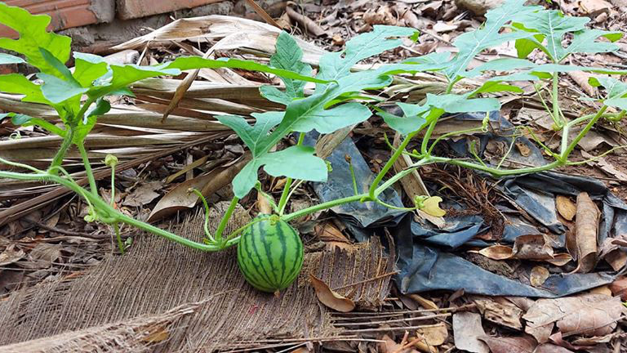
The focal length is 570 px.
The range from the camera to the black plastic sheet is 66.7 centimeters.
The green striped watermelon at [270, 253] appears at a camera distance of 53.8 centimeters.
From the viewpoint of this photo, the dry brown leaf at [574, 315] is 57.5 centimeters away.
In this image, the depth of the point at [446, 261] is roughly 64.0 centimeters.
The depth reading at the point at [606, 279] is 61.8 centimeters.
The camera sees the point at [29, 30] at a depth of 49.5 centimeters.
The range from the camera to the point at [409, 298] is 61.1 centimeters.
